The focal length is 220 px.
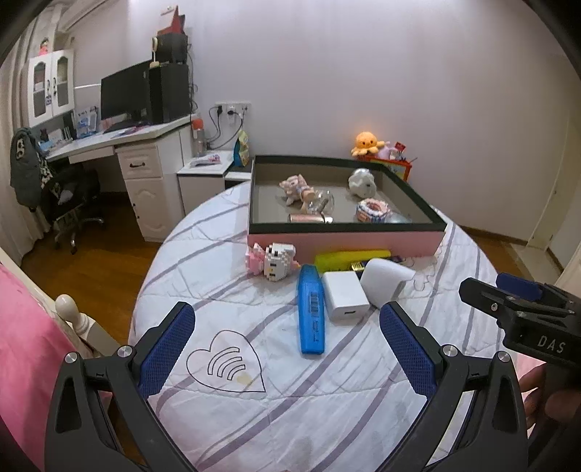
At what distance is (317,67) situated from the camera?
1.06 m

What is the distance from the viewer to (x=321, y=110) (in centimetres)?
123.9

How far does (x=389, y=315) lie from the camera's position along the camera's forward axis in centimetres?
9.6

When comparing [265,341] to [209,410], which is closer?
[209,410]

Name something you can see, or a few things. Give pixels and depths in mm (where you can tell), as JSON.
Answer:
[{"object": "white desk", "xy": [120, 145], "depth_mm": 896}, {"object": "white plastic housing", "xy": [385, 281], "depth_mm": 208}, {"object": "blue case", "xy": [311, 309], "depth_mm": 205}, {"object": "yellow case", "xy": [349, 259], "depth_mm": 257}, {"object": "white charger cube", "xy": [344, 300], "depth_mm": 207}, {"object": "office chair", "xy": [69, 203]}]

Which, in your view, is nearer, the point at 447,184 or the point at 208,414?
the point at 208,414

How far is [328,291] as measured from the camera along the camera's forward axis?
221 millimetres

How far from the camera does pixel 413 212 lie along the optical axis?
1.126 feet

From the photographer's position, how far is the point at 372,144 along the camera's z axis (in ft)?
3.86

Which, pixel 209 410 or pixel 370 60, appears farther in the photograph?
pixel 370 60

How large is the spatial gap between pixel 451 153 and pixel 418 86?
58.1cm

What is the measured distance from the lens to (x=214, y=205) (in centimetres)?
36.2

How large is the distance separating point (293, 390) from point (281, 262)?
4.94 inches

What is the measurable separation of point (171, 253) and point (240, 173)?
1048 mm

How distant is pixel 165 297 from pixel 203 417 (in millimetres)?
132

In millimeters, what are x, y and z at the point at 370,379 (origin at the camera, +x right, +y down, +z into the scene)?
(74, 123, 158)

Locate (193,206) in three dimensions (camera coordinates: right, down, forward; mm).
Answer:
(-572, -205, 1305)

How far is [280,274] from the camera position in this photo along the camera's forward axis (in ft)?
0.78
